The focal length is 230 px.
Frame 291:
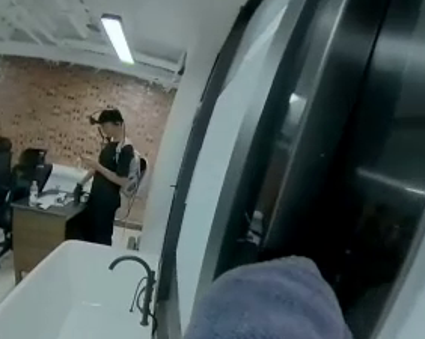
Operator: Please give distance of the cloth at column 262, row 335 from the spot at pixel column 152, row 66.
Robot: 4380 millimetres
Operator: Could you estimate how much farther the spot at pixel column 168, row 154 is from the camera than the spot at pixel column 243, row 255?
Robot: 2523 millimetres
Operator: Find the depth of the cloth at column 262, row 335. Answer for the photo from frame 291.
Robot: 60 millimetres
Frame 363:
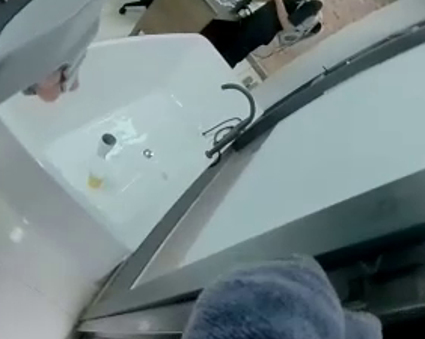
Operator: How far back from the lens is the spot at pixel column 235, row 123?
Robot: 1475 millimetres
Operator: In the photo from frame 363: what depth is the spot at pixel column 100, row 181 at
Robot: 1097 millimetres
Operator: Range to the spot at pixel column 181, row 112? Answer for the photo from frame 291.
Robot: 2750 millimetres
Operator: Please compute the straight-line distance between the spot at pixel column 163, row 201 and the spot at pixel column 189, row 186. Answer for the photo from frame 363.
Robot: 140 millimetres
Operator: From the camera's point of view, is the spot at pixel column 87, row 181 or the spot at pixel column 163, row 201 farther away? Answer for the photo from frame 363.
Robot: The spot at pixel column 87, row 181
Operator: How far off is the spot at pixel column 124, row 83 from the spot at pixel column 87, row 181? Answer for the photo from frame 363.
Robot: 611 millimetres
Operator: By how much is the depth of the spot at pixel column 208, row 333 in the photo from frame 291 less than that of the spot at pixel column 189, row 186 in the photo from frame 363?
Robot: 846 millimetres
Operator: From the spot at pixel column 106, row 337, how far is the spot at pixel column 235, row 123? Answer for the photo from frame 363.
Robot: 1289 millimetres
